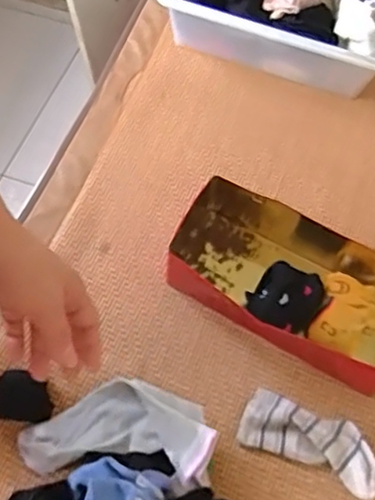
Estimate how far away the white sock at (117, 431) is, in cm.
64.0
